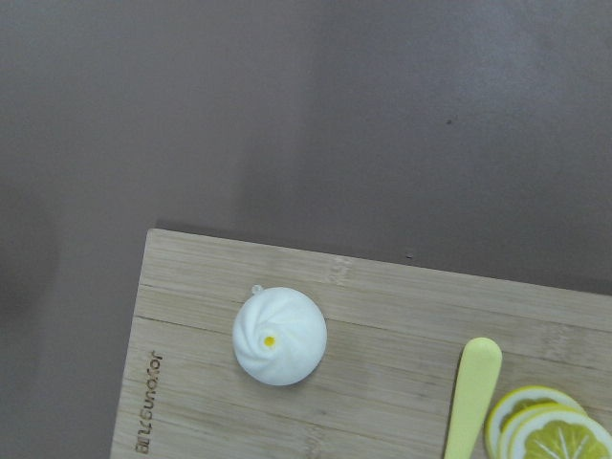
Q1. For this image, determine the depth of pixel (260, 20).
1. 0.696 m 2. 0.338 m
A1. 2.

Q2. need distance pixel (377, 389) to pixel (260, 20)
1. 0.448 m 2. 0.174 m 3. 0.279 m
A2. 3.

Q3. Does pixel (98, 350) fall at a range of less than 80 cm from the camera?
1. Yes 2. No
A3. 1.

